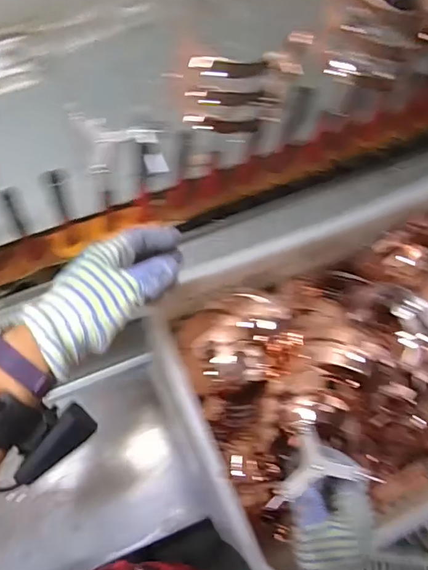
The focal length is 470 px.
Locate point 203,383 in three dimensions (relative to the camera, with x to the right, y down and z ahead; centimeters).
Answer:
(-1.3, 11.5, 52.3)

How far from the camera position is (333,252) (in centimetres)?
64.9

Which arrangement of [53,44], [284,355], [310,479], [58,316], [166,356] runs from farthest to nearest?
[53,44] → [284,355] → [166,356] → [310,479] → [58,316]

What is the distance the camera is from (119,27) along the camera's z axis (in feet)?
2.635

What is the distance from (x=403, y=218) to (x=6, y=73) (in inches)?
24.07

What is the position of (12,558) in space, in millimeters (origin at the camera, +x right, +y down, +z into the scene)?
(-300, 406, 628)

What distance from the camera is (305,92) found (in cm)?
60.4

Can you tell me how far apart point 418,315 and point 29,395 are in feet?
1.542

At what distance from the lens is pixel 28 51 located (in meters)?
0.780

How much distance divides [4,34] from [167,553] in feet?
3.897

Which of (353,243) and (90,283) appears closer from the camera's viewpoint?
(90,283)

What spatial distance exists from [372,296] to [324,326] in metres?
0.065

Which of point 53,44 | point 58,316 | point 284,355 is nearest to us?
point 58,316

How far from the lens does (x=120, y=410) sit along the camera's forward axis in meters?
1.013

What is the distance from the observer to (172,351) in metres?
0.506

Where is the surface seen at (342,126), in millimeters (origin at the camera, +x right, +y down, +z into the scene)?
(170, -205, 702)

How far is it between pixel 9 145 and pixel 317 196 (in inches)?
18.81

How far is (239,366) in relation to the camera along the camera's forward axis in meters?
0.530

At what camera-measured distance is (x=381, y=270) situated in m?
0.653

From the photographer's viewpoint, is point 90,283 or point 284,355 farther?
point 284,355

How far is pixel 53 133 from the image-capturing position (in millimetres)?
769

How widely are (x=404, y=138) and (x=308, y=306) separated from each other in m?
0.318

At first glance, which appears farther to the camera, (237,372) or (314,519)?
(237,372)
